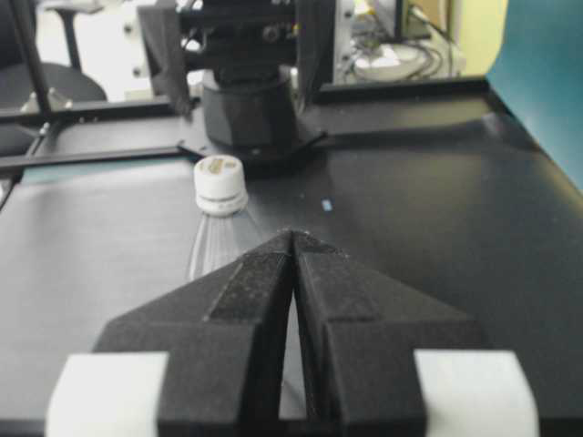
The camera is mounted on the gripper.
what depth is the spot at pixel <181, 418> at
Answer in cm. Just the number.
7.8
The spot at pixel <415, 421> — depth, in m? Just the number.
0.077
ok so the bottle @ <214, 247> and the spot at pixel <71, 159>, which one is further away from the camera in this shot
spot at pixel <71, 159>
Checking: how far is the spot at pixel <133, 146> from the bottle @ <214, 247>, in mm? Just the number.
565
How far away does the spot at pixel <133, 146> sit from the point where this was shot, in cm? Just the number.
89.5
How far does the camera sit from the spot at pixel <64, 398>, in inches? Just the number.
2.8
